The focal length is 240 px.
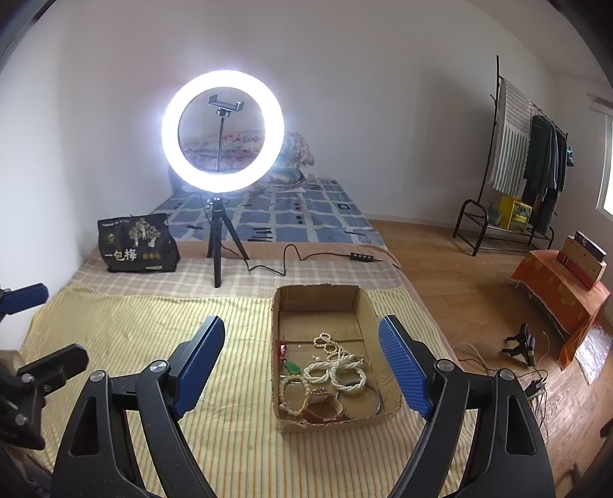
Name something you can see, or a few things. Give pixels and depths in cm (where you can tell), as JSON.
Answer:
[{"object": "striped cloth", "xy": [153, 337], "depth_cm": 36.4}, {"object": "cardboard box", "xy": [360, 307], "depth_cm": 44.2}, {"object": "bangle", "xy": [374, 398]}, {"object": "bead bracelet", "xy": [287, 395]}, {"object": "watch", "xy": [322, 406], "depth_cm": 28.7}]

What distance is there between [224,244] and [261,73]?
1.35 meters

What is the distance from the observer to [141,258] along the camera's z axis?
0.51 metres

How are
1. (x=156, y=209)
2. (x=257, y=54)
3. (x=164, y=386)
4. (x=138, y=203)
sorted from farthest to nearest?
1. (x=257, y=54)
2. (x=156, y=209)
3. (x=138, y=203)
4. (x=164, y=386)

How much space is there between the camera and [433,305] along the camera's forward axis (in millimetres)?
1000

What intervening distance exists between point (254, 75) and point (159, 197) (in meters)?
1.05

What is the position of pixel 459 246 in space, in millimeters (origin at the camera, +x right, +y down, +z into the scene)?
(1281, -70, 1613)

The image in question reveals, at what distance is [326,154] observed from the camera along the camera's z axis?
1.60 meters

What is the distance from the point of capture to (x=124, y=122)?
1.999 feet

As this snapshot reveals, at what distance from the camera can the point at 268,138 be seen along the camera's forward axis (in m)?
0.41

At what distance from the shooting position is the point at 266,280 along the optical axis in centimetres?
55.8

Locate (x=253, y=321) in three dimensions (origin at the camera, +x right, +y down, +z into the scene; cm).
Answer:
(-9.3, 12.8, 43.7)

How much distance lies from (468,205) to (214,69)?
2.30 metres

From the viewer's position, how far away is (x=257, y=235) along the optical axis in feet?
2.60

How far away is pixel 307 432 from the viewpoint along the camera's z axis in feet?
0.83

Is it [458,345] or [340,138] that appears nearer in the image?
[458,345]

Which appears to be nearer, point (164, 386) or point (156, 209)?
point (164, 386)

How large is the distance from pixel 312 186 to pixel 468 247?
4.534ft
